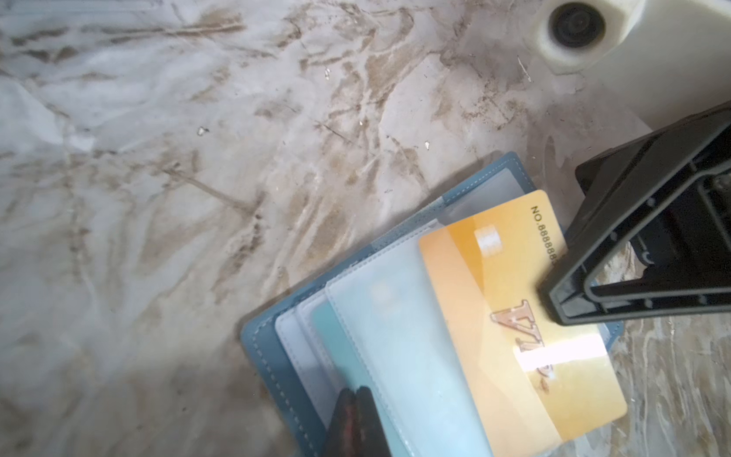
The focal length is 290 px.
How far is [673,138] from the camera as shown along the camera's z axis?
0.12m

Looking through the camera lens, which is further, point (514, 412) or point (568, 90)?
point (568, 90)

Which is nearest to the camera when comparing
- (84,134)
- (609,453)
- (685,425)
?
(84,134)

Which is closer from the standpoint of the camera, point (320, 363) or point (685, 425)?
point (320, 363)

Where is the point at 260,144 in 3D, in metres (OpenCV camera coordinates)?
(-0.043, -0.032, 0.119)

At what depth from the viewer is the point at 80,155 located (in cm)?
9.4

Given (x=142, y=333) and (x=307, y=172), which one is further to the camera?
(x=307, y=172)

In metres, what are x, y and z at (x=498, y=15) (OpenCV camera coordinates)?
(0.093, -0.139, 0.214)

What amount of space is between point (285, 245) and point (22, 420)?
81 millimetres

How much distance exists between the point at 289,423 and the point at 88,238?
3.28 inches

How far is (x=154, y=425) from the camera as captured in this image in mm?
81

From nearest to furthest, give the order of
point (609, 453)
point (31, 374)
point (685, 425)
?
point (31, 374), point (609, 453), point (685, 425)

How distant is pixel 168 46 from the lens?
0.12 meters

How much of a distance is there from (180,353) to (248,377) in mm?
22

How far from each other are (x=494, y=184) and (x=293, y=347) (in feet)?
0.40

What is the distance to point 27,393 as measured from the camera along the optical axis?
0.07m

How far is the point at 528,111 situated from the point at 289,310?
7.37 inches

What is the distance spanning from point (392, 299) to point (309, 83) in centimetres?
9.8

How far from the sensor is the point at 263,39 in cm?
13.4

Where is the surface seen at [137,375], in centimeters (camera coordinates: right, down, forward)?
(-6.8, 4.1, 8.3)

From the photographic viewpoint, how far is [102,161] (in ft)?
0.31

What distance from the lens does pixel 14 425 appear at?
0.232 feet

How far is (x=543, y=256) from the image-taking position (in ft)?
0.38
